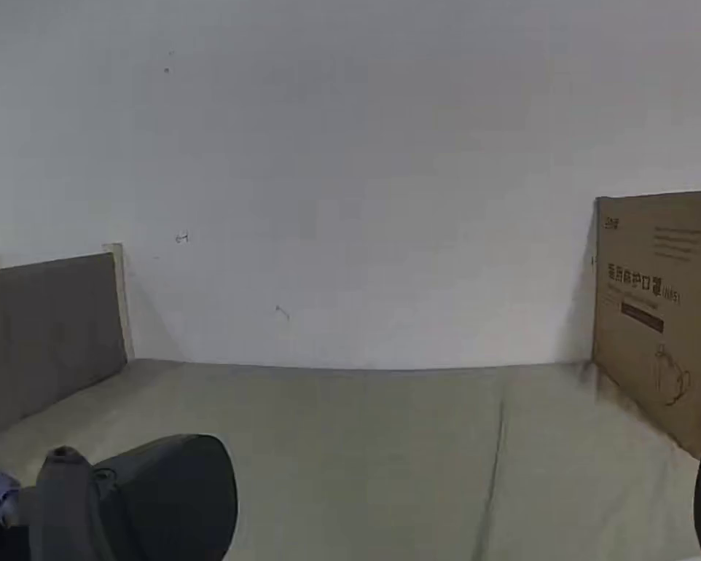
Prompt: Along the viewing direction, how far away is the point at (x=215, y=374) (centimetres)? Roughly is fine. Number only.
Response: 119

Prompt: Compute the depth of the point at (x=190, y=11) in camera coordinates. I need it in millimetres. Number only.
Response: 1153

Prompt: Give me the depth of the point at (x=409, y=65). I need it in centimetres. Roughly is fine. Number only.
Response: 106

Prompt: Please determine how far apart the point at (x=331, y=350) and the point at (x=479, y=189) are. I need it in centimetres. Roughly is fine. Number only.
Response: 63

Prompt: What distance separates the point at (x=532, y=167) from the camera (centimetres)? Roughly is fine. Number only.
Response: 104

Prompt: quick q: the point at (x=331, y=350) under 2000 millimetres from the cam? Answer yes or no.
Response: Yes.

